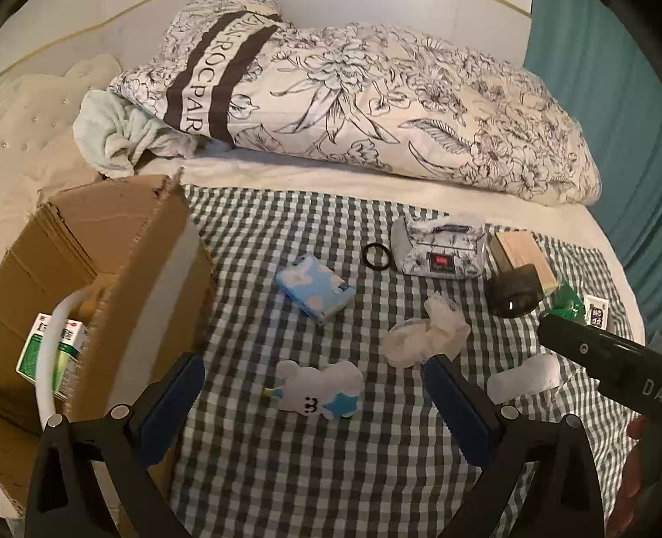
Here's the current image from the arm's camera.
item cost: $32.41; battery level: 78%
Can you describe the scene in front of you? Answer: I'm looking at a bed with a floral pillow at the far end and a black-and-white checked cloth spread over it. Several small items are scattered on the cloth, including a cloud-shaped toy and a blue and white packet, and a cardboard box stands on the left. Dark gripper jaws show along the bottom, and a teal curtain hangs on the right.
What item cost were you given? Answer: The item cost I was given is $32.41.
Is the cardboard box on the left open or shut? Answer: The cardboard box on the left is open.
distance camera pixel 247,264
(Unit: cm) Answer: 30.7
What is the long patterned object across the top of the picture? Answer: A floral pillow
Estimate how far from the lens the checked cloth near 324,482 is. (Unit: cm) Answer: 17.3
